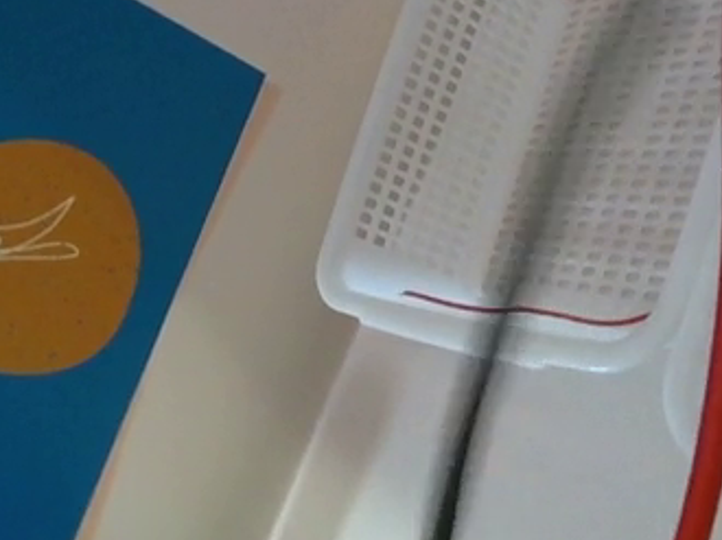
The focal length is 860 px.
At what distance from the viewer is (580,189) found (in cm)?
54.4

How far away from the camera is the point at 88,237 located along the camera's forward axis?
0.601m

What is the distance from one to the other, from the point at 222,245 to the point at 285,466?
19.6 cm

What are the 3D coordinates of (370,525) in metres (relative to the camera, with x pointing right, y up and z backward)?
(0.007, -0.179, -0.590)

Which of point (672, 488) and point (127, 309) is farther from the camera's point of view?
point (127, 309)

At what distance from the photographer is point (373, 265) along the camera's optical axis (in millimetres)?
555

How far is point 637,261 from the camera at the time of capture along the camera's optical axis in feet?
1.619

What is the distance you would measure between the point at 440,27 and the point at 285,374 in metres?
0.304

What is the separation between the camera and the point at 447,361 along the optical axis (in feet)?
1.932

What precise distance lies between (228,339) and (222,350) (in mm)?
10

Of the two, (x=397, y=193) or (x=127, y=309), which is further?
(x=127, y=309)

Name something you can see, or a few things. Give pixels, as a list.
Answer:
- blurred black cable (443,532)

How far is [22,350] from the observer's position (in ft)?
1.937

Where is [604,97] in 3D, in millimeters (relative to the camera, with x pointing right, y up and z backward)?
(155, 109, -554)

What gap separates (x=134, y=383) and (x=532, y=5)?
395 millimetres

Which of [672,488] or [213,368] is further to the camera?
[213,368]

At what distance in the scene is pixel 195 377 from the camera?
2.189ft

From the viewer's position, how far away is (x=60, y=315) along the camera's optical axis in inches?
23.59
